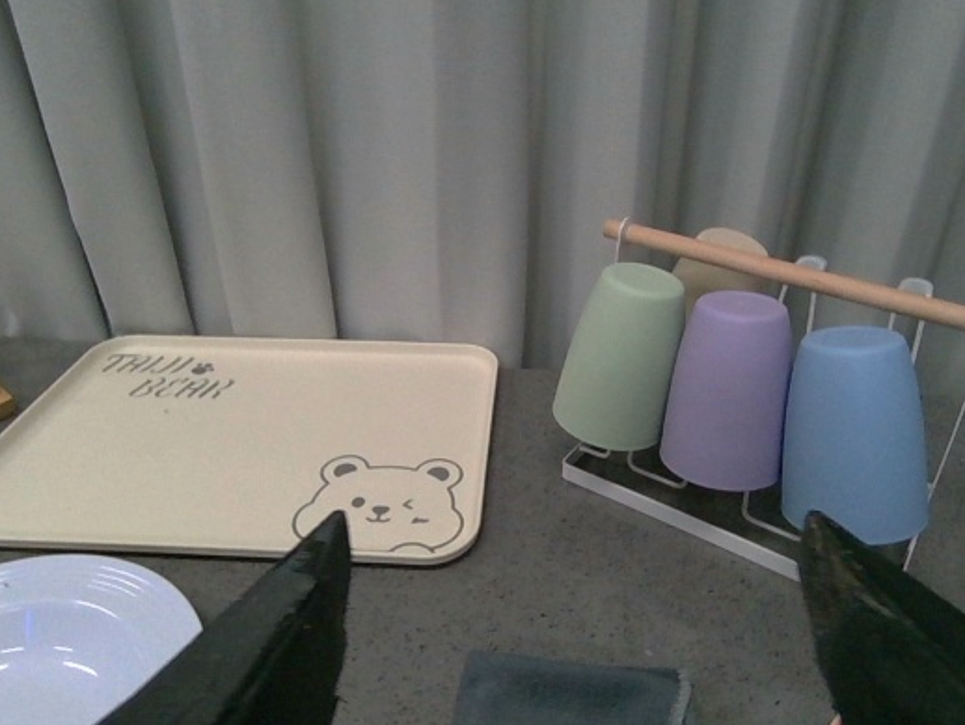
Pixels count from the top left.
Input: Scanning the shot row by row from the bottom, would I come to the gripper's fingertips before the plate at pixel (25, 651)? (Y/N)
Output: N
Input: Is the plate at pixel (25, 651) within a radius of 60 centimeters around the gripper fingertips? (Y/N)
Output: Y
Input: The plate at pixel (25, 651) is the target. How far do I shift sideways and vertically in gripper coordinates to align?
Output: 27.4 centimeters left, 27.5 centimeters down
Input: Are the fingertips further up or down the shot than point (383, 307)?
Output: down
